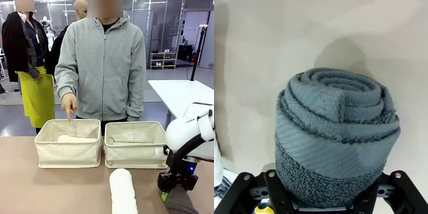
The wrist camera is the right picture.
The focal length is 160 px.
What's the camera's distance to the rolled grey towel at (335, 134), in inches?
2.7 in

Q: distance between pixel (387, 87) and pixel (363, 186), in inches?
3.2 in

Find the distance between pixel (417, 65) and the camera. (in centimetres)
11.0 cm

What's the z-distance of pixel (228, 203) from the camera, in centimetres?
7.1 cm

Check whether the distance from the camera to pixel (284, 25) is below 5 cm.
No

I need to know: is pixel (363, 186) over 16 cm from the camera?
No

